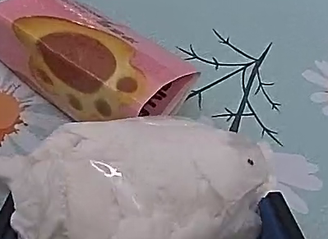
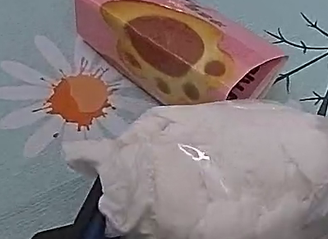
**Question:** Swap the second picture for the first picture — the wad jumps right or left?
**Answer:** Left.

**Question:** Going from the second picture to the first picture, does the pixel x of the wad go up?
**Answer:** No.

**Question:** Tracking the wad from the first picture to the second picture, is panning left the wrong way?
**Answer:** Yes.

